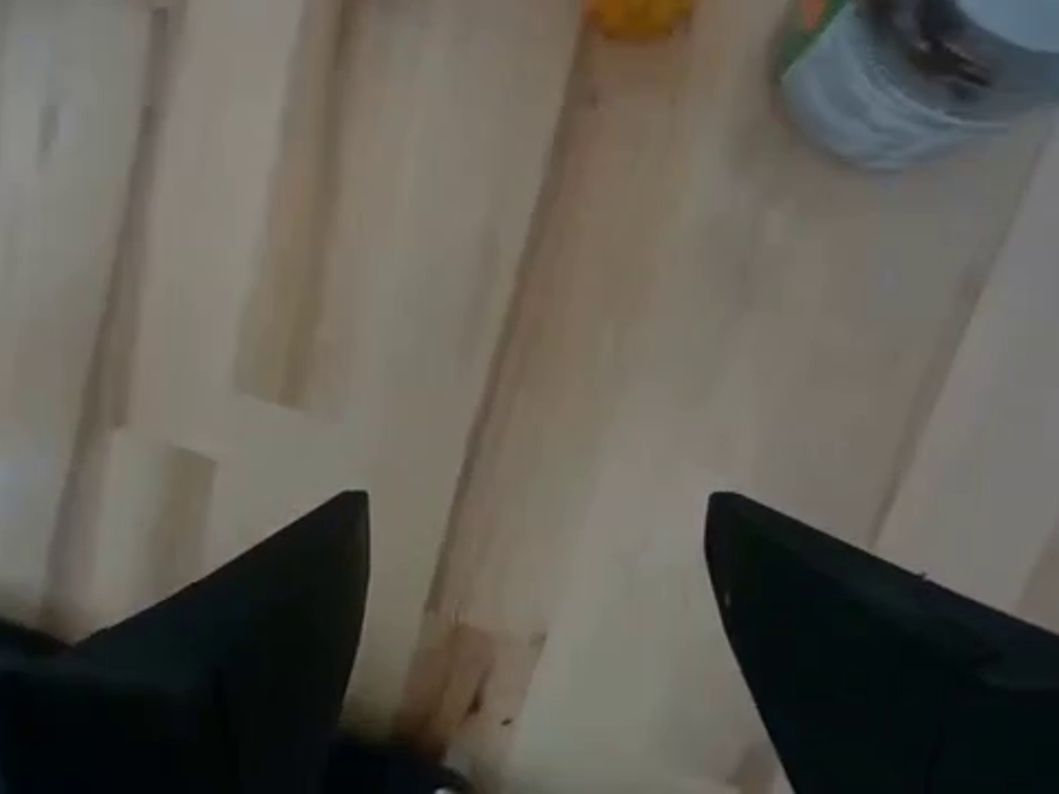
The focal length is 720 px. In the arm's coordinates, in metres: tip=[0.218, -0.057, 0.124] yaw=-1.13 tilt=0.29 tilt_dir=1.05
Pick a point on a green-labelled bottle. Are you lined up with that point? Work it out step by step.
Green-labelled bottle: pixel (899, 78)
Going straight down, the gripper lands at: (583, 418)
Gap right in the picture ≈ 0.061 m
Gap up in the picture ≈ 0.076 m
Picture right, in the arm's axes = (cos(yaw), sin(yaw)) = (cos(-1.13), sin(-1.13)) = (0.427, -0.904)
Picture up, in the arm's axes = (-sin(yaw), cos(yaw)) = (0.904, 0.427)
Move = gap right × picture right + gap up × picture up = 0.061 × (0.427, -0.904) + 0.076 × (0.904, 0.427) = (0.095, -0.023) m
Target = tip + move = (0.218, -0.057) + (0.095, -0.023) = (0.313, -0.080) m
Length of the move = √(0.095² + (-0.023)²) = 0.098 m
Lined up (within 0.02 m)? 0.098 ≥ 0.02, so no
